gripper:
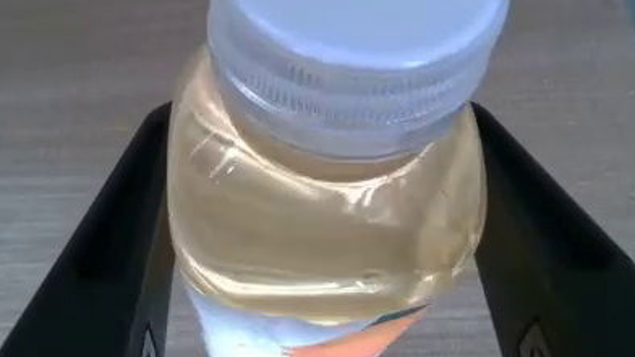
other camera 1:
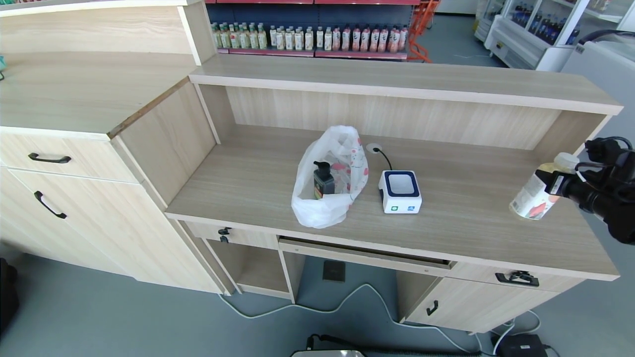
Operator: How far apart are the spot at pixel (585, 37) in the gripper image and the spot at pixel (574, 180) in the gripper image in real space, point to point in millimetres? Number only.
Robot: 100
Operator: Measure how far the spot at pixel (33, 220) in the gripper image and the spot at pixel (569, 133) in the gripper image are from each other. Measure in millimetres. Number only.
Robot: 300
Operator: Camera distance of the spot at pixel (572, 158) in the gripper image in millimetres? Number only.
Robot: 303
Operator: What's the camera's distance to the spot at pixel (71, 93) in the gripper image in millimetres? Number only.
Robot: 301
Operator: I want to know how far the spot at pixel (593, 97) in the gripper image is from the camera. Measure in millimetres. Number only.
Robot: 320
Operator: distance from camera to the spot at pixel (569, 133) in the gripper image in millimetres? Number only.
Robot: 310
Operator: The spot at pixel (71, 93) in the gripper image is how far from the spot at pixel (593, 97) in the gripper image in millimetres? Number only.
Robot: 309
